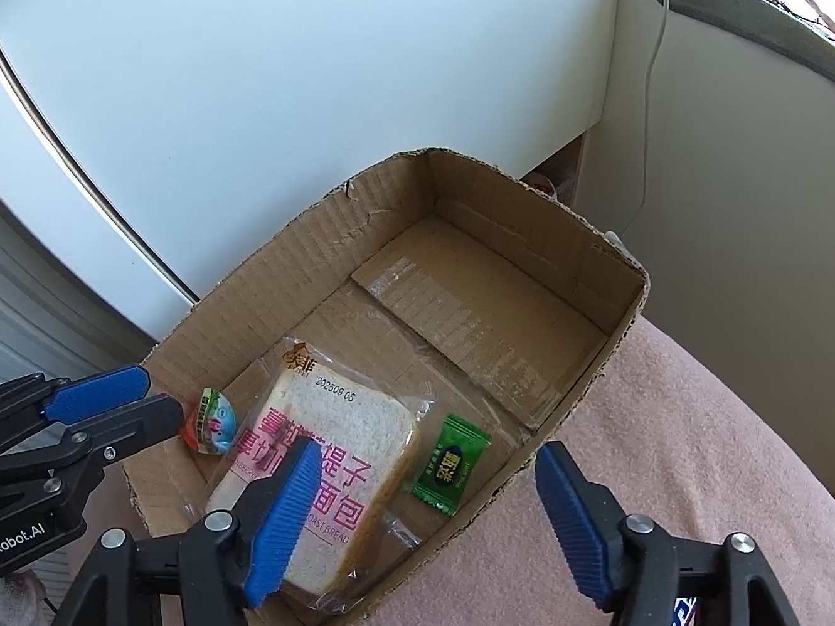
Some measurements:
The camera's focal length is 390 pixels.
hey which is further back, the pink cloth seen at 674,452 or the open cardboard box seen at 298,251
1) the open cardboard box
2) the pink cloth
1
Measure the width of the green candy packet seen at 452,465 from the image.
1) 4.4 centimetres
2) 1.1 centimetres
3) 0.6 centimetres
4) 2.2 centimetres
4
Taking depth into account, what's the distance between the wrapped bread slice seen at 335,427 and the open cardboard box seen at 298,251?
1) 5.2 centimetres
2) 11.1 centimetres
2
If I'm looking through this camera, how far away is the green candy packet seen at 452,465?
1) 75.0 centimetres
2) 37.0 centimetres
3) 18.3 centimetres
3
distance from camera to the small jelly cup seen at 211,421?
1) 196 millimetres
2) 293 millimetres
1
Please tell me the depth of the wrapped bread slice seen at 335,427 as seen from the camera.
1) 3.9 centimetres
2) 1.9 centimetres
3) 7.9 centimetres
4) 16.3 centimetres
4
